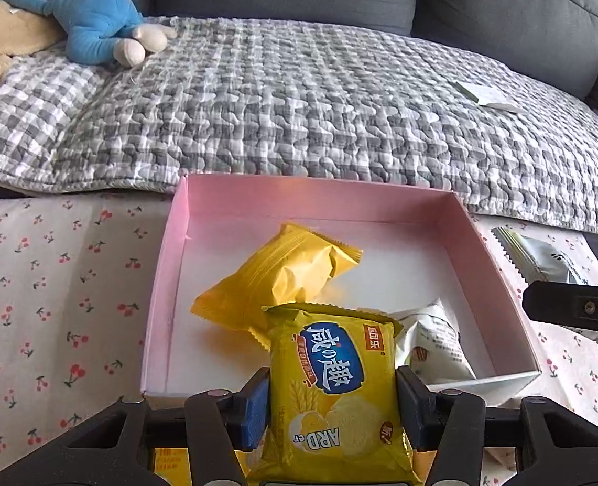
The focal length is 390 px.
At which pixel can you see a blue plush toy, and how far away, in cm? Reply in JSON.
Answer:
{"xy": [91, 24], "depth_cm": 49.0}

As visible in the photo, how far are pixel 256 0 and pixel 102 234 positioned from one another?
0.590m

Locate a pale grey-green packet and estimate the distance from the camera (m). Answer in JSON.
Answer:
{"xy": [434, 338], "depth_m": 0.225}

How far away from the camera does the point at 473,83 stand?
1.884ft

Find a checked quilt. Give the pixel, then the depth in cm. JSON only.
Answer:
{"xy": [337, 97], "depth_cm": 42.2}

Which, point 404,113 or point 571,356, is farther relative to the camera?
point 404,113

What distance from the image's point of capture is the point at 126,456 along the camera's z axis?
65mm

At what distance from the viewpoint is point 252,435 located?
0.316ft

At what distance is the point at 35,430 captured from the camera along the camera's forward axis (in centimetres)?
19.4

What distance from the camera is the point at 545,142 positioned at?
439 mm

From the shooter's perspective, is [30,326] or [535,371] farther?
[30,326]

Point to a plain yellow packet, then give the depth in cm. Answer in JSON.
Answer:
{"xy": [280, 281], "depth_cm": 24.7}

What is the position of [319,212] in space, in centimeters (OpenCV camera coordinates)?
(1.9, -2.8, 35.9)

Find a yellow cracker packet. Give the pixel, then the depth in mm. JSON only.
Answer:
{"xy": [335, 391], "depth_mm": 128}

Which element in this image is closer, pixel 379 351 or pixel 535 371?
pixel 379 351

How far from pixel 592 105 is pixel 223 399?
1.210 m

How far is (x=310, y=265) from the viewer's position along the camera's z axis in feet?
0.879

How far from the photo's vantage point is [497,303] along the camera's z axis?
0.274m

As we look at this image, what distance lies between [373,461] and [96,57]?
621 mm

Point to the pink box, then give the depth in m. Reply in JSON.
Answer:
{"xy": [170, 286], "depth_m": 0.266}

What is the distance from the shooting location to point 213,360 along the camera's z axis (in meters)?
0.250

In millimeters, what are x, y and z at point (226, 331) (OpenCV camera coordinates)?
(-52, 61, 268)

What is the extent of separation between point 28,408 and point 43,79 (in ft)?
1.436
